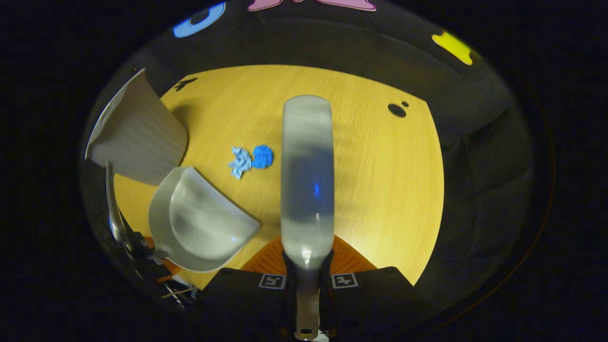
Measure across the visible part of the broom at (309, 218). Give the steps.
Actual size ≈ 3.5 cm
Opposite edges: (281, 218), (334, 218)
Apparent size = 334 - 281 = 53 px
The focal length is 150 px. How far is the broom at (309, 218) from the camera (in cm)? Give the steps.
Distance from the camera = focal length · actual size / apparent size = 150 · 3.5 / 53 = 9.9 cm
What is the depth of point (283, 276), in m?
0.065
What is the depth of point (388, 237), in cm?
19.5
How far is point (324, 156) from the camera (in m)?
0.099
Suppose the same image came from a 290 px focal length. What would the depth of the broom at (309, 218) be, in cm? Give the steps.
Distance from the camera = focal length · actual size / apparent size = 290 · 3.5 / 53 = 19.2 cm
